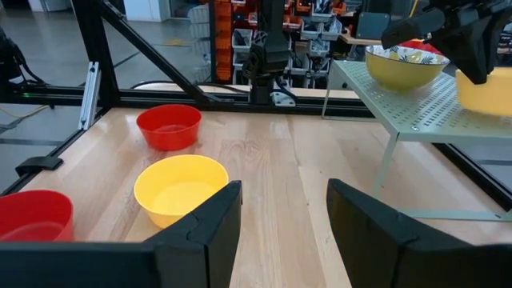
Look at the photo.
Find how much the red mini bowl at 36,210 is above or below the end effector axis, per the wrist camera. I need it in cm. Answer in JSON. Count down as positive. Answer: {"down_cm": 13.0}
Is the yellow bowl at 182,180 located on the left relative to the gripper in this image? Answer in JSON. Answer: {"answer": true}
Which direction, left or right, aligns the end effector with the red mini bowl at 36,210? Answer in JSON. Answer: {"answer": "left"}
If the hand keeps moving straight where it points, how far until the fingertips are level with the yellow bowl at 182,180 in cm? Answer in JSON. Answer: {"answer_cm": 25.5}
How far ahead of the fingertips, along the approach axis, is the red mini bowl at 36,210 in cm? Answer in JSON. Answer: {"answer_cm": 17.0}
